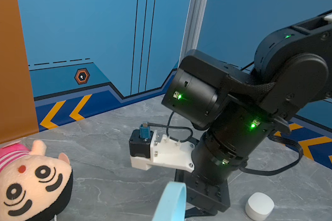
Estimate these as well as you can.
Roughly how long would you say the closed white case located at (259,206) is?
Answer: ~58 millimetres.
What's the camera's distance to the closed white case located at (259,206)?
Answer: ~401 millimetres.
